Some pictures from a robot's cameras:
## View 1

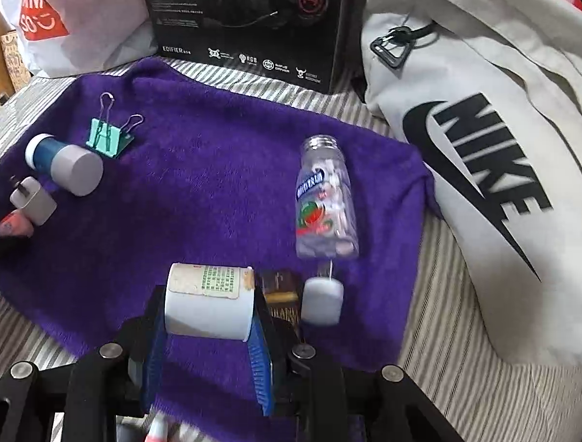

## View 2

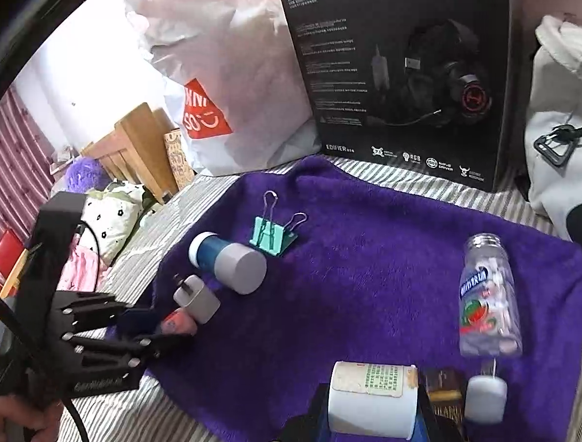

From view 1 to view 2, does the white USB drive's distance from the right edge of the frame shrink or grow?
shrink
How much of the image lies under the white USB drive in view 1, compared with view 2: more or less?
more
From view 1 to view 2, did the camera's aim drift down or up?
up
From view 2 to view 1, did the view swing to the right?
yes
